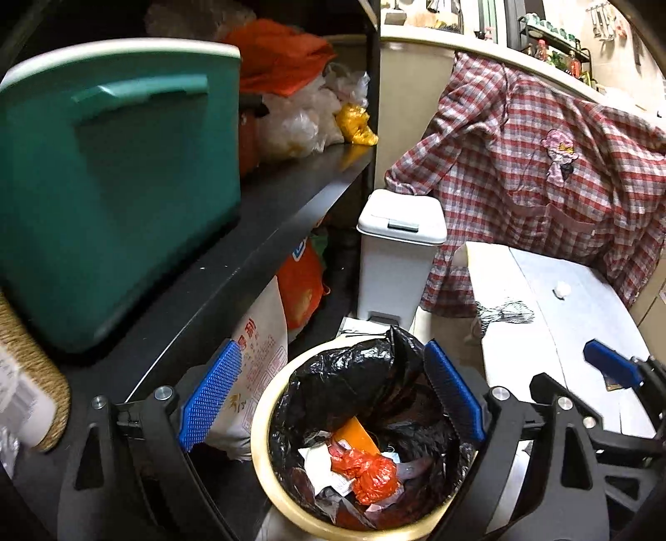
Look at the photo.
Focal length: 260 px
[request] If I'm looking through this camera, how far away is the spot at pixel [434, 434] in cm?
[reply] 29.3
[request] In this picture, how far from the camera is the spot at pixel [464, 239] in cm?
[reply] 68.5
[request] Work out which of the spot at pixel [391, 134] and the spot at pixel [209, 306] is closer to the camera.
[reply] spot at pixel [209, 306]
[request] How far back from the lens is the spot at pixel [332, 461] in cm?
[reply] 33.3
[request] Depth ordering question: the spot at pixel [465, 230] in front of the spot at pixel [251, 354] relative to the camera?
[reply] no
